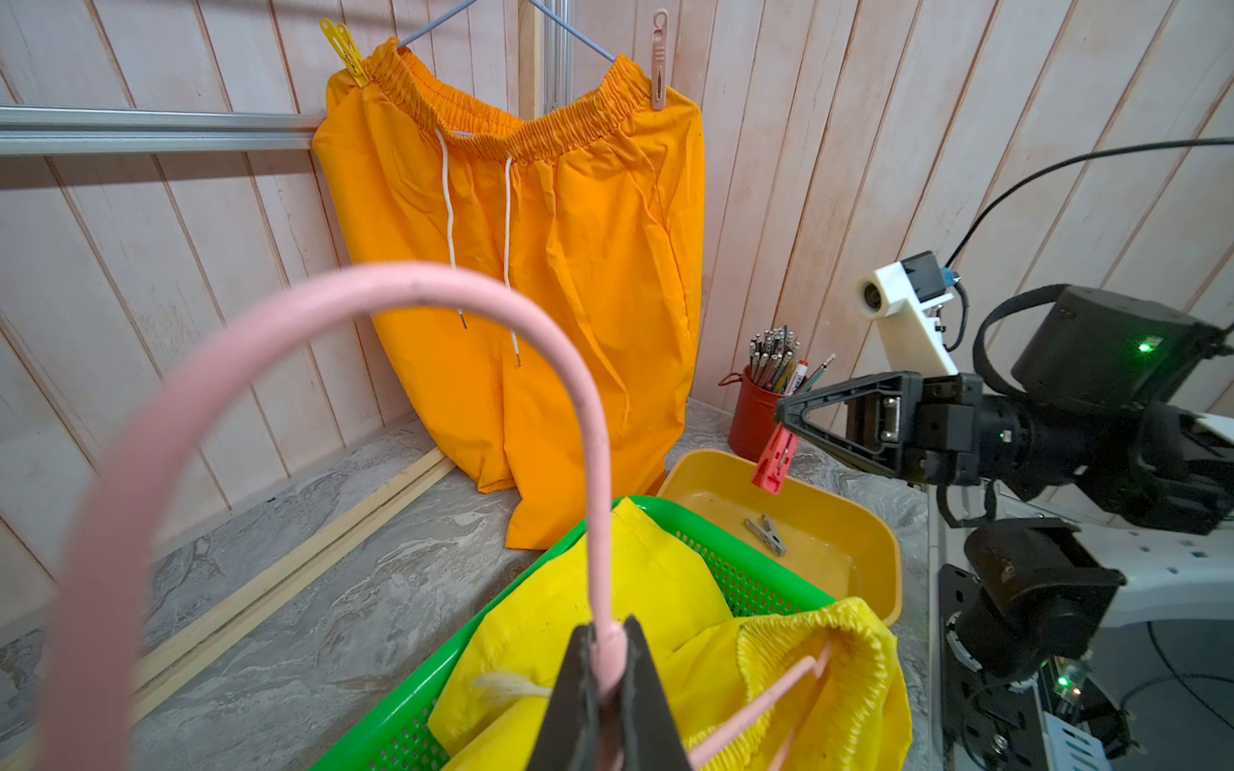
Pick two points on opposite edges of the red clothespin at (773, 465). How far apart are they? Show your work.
Physical size ≈ 4.4 cm
Edges: (763, 489), (789, 431)
Size in pixels = sqrt((789 - 763)^2 + (489 - 431)^2) = 64 px
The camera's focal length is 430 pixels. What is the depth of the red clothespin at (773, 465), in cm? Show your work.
Distance = focal length * physical size / size in pixels = 430 * 4.4 / 64 = 29.6 cm
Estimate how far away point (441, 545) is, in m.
0.486
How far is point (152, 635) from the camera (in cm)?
38.9
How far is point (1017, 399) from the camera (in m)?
0.295
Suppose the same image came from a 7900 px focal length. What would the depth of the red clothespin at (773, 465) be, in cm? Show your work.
Distance = focal length * physical size / size in pixels = 7900 * 4.4 / 64 = 543.1 cm
